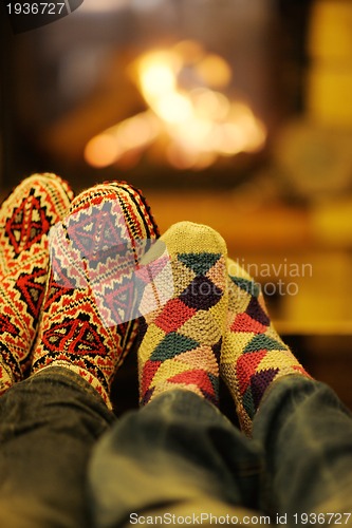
* **the multicolored knitted sock seen at <95, 283> width:** 10 cm
* **the multicolored knitted sock seen at <95, 283> depth value:** 108 cm
